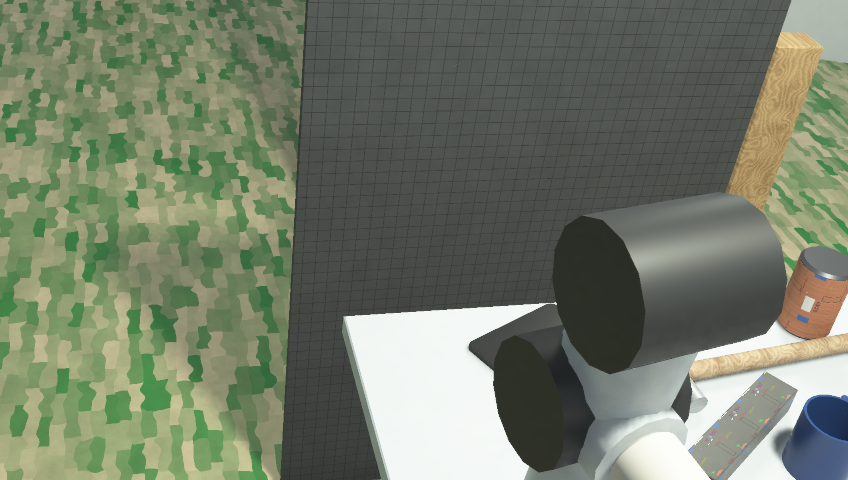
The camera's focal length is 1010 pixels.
1. Am I right that the hammer seen at (760, 361) is closer to the camera than the mug seen at (815, 446), or not?
a) Yes b) No
b
2. Could you tell me how far apart the mug seen at (815, 446) and the hammer seen at (760, 361) really are?
a) 0.2 m b) 0.1 m
a
3. Say the depth of the spot at (397, 449).
a) 0.6 m b) 0.4 m c) 1.1 m
c
